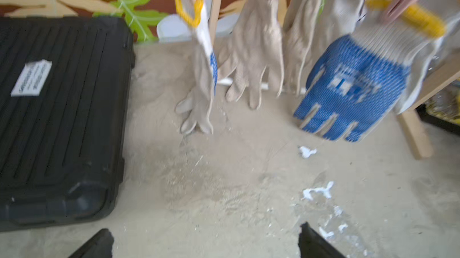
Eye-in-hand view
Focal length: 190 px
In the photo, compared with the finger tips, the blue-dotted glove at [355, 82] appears higher.
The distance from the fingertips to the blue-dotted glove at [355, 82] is 29 centimetres.
